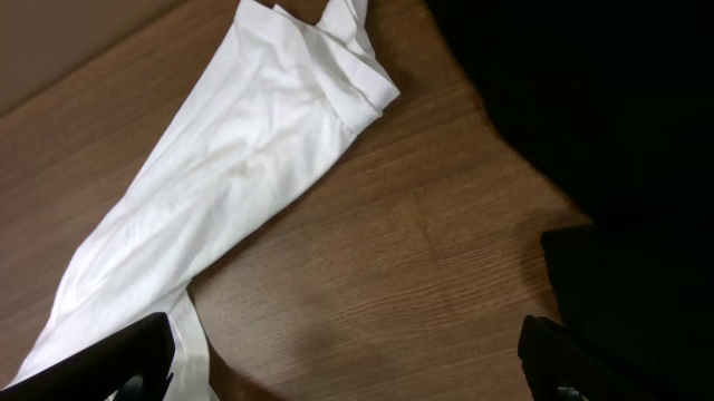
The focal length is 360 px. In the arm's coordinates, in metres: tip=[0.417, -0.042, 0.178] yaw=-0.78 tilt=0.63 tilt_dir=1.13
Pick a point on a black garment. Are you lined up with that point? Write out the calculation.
Black garment: pixel (591, 78)
Where the gripper would land, going straight down: (412, 284)
Error right in the image ≈ 0.132 m
Error up in the image ≈ 0.148 m
Image right, in the arm's axes = (cos(yaw), sin(yaw)) = (cos(-0.78), sin(-0.78)) = (0.711, -0.703)
Image up, in the arm's axes = (-sin(yaw), cos(yaw)) = (0.703, 0.711)
Move = error right * image right + error up * image up = 0.132 * (0.711, -0.703) + 0.148 * (0.703, 0.711) = (0.198, 0.012) m
Goal = tip + move = (0.417, -0.042) + (0.198, 0.012) = (0.615, -0.030) m
Length of the move = sqrt(0.198^2 + 0.012^2) = 0.198 m
Lined up (within 0.02 m)? 0.198 >= 0.02, so no
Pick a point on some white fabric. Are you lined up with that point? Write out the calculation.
White fabric: pixel (293, 89)
Where the gripper would land, going straight down: (412, 284)
Error right in the image ≈ -0.097 m
Error up in the image ≈ 0.164 m
Image right, in the arm's axes = (cos(yaw), sin(yaw)) = (cos(-0.78), sin(-0.78)) = (0.711, -0.703)
Image up, in the arm's axes = (-sin(yaw), cos(yaw)) = (0.703, 0.711)
Move = error right * image right + error up * image up = -0.097 * (0.711, -0.703) + 0.164 * (0.703, 0.711) = (0.046, 0.185) m
Goal = tip + move = (0.417, -0.042) + (0.046, 0.185) = (0.463, 0.143) m
Length of the move = sqrt(0.046^2 + 0.185^2) = 0.191 m
Lined up (within 0.02 m)? 0.191 >= 0.02, so no
